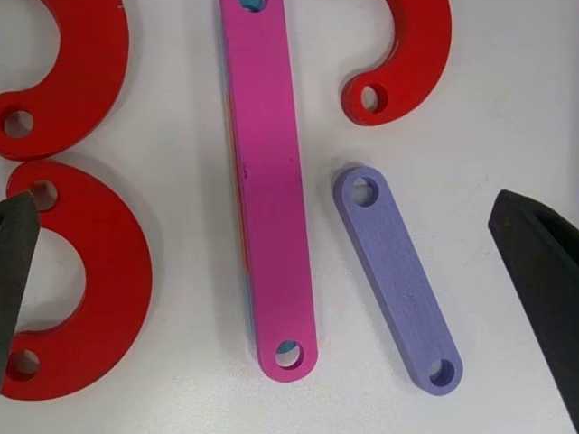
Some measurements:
[request] the purple strip seen at <396, 276>, width
[reply] 20mm.
[request] What's the length of the vector from the red curve seen at <411, 14> to the pink strip seen at <270, 177>?
[reply] 75mm.
[request] I'd like the distance from the camera to the red curve.
[reply] 197mm.
[request] How far is the purple strip seen at <396, 276> from me, looking through this camera?
[reply] 201mm.
[request] how far away is the pink strip seen at <270, 177> from the camera in this shot
[reply] 188mm.
[request] Figure out the length of the purple strip seen at <396, 276>.
[reply] 88mm.
